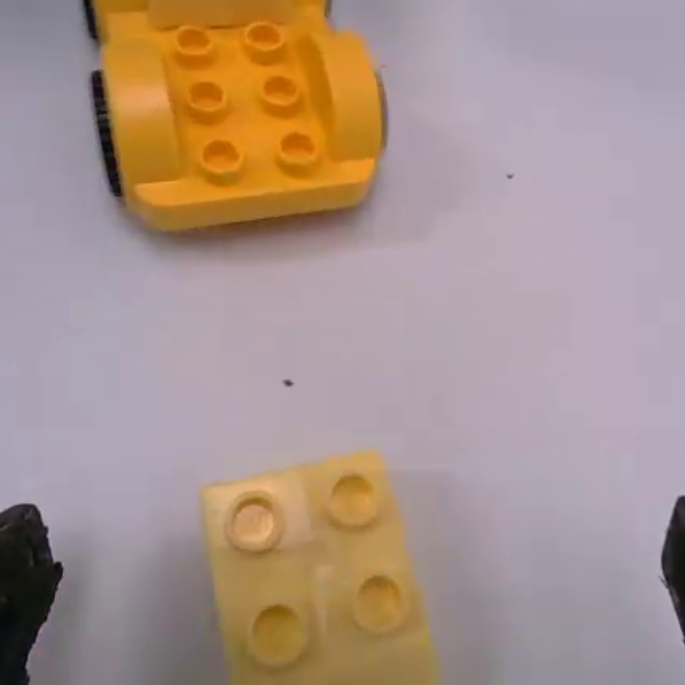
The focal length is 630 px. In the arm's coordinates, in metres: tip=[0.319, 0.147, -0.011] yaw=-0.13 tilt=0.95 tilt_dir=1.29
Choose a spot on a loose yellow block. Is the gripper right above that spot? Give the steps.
Loose yellow block: pixel (322, 573)
Going straight down, the gripper lands at: (347, 544)
Gap right in the image ≈ -0.005 m
Gap up in the image ≈ -0.004 m
Image right, in the arm's axes = (cos(yaw), sin(yaw)) = (cos(-0.13), sin(-0.13)) = (0.992, -0.130)
Image up, in the arm's axes = (-sin(yaw), cos(yaw)) = (0.130, 0.992)
Move = gap right · image right + gap up · image up = -0.005 · (0.992, -0.130) + (-0.004) · (0.130, 0.992) = (-0.005, -0.003) m
Goal = tip + move = (0.319, 0.147) + (-0.005, -0.003) = (0.314, 0.144) m
Length of the move = √((-0.005)² + (-0.003)²) = 0.006 m
Lined up (within 0.02 m)? 0.006 < 0.02, so yes
